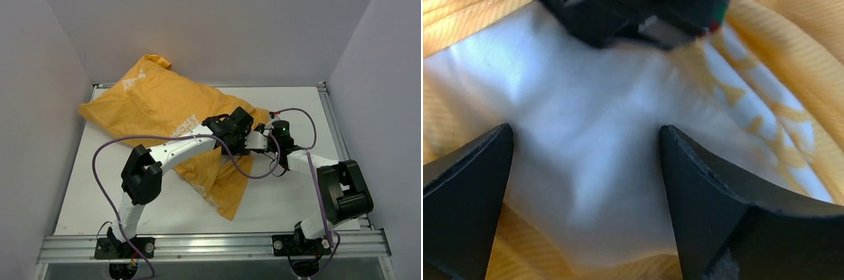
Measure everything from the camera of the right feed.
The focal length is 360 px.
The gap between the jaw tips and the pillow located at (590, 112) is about 0.7 centimeters.
